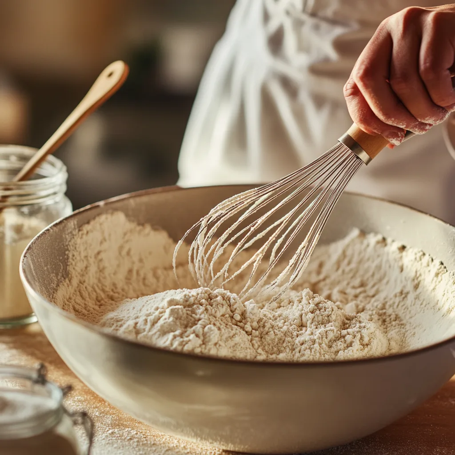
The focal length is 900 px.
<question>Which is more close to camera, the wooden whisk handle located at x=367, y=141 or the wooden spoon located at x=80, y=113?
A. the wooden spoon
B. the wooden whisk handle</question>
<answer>B.</answer>
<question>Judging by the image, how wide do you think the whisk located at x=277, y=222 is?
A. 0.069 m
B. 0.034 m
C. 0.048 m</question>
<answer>A.</answer>
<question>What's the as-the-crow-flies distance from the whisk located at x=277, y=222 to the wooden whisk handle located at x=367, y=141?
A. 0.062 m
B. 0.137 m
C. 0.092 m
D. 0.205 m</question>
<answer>C.</answer>
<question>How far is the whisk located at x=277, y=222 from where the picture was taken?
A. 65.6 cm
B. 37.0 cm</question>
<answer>A.</answer>
